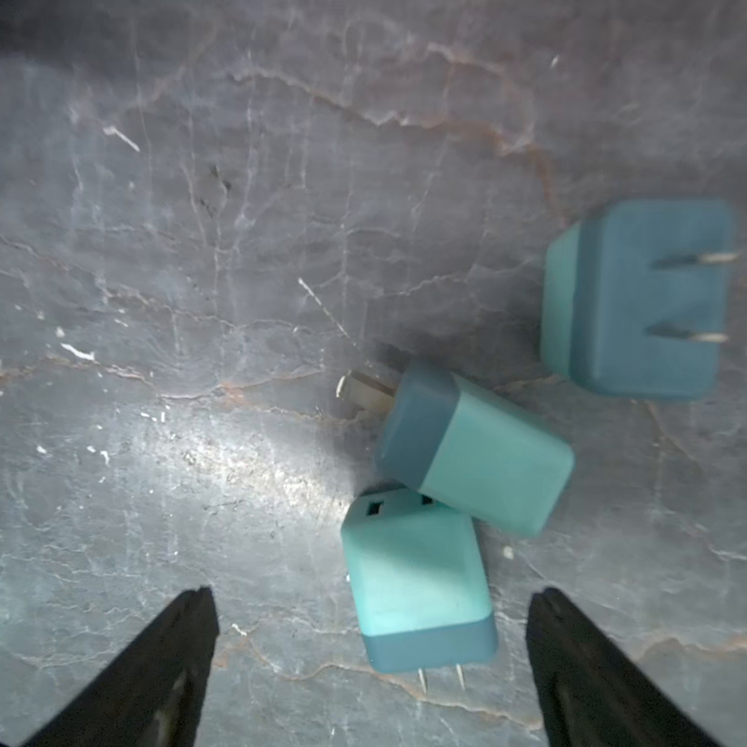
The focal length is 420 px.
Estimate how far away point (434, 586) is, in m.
0.124
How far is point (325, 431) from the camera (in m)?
0.150
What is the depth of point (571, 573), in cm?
14.5
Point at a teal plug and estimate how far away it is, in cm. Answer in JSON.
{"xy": [409, 543], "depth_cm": 12.4}
